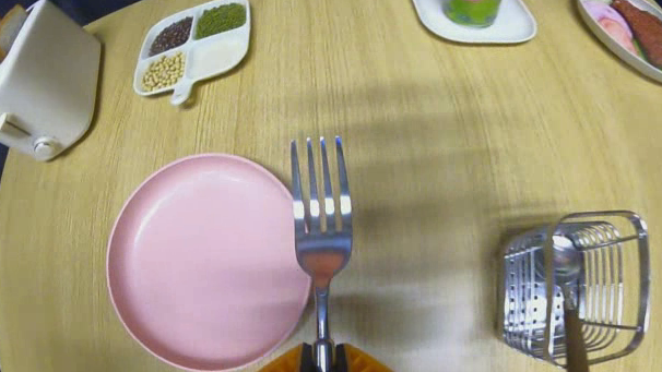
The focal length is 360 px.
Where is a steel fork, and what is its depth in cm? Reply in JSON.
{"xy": [332, 241], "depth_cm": 14.5}
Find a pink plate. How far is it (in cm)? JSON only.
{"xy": [207, 279], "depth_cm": 29.5}
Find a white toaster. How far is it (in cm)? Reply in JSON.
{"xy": [32, 102], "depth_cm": 28.6}
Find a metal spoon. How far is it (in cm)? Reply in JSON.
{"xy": [565, 252], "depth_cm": 23.0}
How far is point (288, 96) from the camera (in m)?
0.342
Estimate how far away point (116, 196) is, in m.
0.349
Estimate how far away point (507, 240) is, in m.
0.260
